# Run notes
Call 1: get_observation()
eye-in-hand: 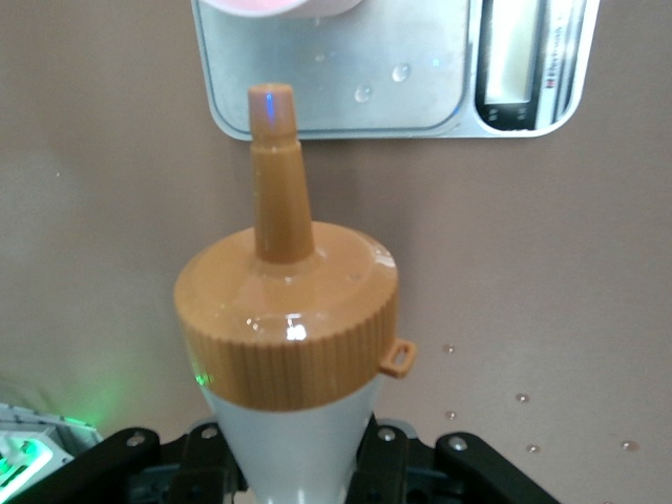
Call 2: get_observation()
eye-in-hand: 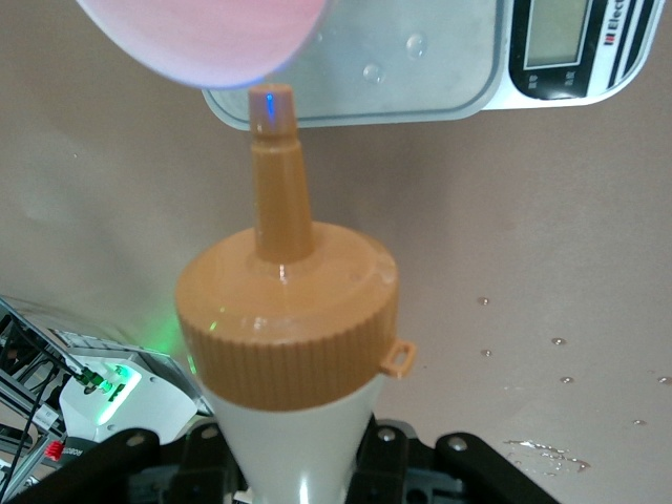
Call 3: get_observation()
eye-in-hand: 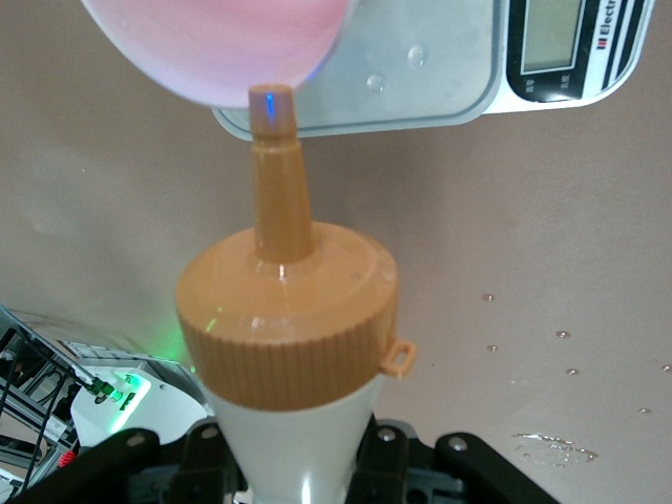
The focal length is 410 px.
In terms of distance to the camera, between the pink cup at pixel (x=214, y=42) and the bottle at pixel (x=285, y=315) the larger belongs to the pink cup.
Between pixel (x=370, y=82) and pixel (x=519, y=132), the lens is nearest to pixel (x=370, y=82).
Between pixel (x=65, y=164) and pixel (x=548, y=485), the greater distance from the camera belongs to pixel (x=548, y=485).
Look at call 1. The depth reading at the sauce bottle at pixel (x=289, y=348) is 8.0 centimeters.
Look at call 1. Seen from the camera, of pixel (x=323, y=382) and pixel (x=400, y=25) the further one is pixel (x=400, y=25).
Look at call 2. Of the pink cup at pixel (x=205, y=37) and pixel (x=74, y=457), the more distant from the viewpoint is pixel (x=74, y=457).
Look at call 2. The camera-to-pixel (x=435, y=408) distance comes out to 44.6 centimeters.
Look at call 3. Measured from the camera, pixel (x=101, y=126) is 29.6 centimeters away.
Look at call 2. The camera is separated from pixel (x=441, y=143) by 23.3 centimeters.
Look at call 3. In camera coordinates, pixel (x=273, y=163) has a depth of 8.1 centimeters.
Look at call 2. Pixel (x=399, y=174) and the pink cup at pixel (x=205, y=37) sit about 16.0 centimeters from each other.
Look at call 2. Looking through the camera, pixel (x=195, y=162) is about 29.6 centimeters away.
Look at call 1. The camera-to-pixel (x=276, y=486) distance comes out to 10.9 centimeters.
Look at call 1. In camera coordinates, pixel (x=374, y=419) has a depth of 12.5 centimeters.
